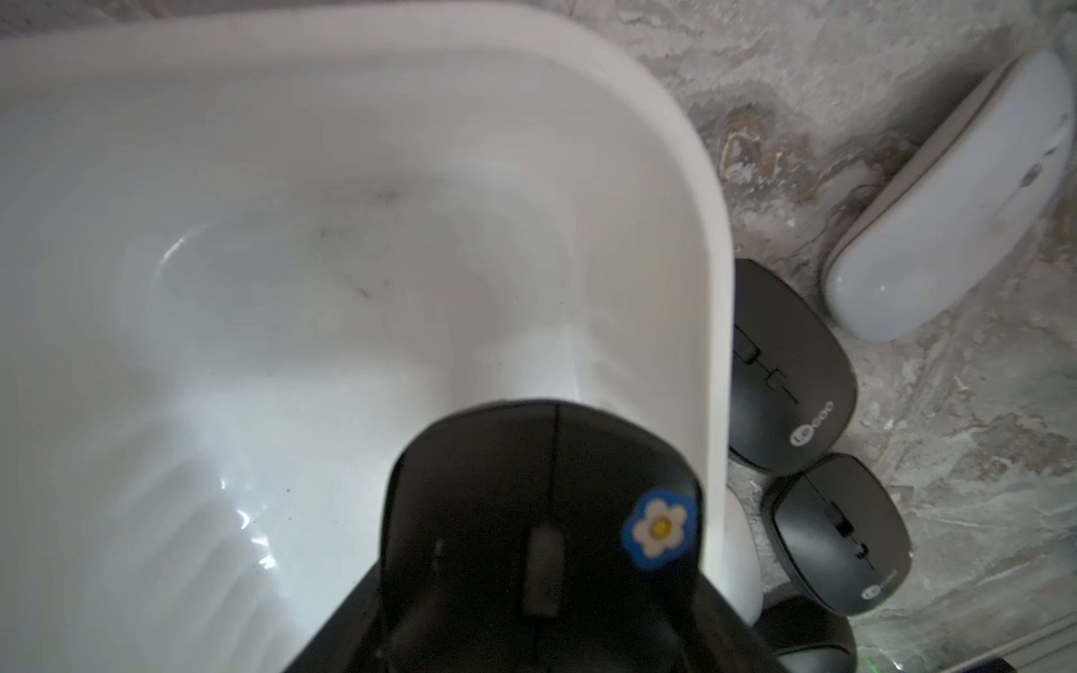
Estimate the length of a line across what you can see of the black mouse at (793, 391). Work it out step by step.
True size ≈ 6.6 cm
Edges: (790, 473), (797, 294)
Size in pixels = √((797 − 790)² + (473 − 294)²) = 179 px
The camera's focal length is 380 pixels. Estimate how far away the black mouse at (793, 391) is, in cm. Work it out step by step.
Depth = focal length × true size ÷ size in pixels = 380 × 6.6 ÷ 179 = 14.0 cm
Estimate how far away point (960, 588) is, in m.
0.271
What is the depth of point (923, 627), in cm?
27.7
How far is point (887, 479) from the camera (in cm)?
21.4
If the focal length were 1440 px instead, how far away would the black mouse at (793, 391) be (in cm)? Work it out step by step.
Depth = focal length × true size ÷ size in pixels = 1440 × 6.6 ÷ 179 = 53.1 cm
